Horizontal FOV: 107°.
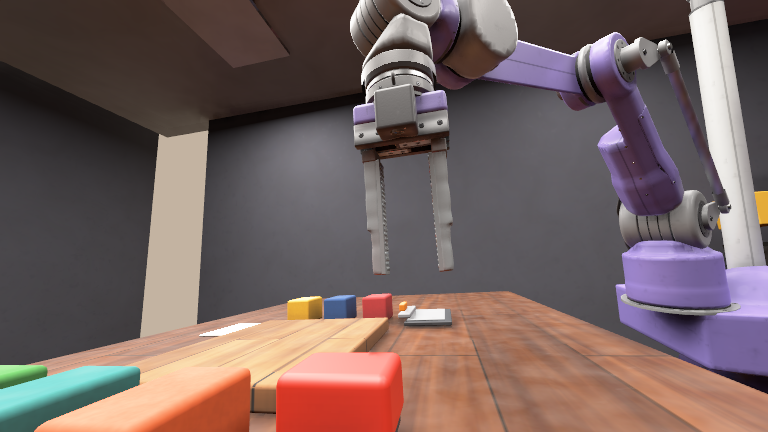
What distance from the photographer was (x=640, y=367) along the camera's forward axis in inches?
12.66

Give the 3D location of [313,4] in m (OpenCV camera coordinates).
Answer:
(-0.544, -1.631, 2.209)

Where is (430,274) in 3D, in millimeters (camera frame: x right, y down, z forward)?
(459, 578, 2830)

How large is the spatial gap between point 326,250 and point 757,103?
4161 mm

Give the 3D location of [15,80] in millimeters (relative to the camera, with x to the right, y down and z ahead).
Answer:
(-3550, -1305, 2759)

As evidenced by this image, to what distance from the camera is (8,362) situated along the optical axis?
2.550 meters

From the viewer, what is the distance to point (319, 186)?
3242mm

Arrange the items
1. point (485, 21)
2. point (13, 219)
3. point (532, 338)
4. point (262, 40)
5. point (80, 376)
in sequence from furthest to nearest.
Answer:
point (13, 219) > point (262, 40) > point (532, 338) > point (485, 21) > point (80, 376)

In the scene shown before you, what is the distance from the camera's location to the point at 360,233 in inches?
120.05

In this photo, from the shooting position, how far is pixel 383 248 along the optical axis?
0.781ft

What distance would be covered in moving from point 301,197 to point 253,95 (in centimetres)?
129.0

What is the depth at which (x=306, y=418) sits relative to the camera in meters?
0.150

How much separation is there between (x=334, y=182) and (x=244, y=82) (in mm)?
1407

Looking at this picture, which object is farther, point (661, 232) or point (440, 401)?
point (661, 232)

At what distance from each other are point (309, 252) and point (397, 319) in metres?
2.566

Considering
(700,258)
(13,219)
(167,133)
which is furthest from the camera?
(167,133)

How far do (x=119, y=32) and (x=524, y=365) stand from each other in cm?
351.9

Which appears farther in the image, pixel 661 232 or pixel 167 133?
pixel 167 133

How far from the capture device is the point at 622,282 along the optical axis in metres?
2.488

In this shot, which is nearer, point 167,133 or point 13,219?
point 13,219

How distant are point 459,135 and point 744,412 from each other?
300.3 cm

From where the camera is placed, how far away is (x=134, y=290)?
363.4cm

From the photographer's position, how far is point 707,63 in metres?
0.626
